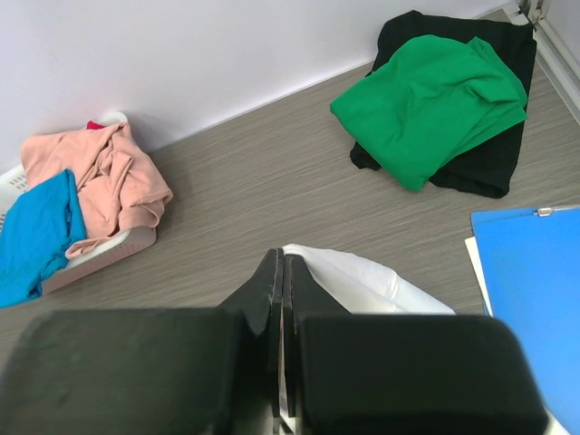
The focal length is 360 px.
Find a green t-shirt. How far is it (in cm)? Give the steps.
Position in the image: (444, 95)
Opposite edges: (372, 155), (497, 55)
Apparent span = sqrt((497 - 372)**2 + (155 - 55)**2) = 160 px
Actual span ~ 20.8 cm
Distance = focal length * actual span / apparent span = 360 * 20.8 / 160 = 46.8 cm
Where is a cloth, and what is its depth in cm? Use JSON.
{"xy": [123, 192], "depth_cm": 52.3}
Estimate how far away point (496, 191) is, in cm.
43.6
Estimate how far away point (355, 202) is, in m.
0.512
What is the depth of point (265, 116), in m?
0.632
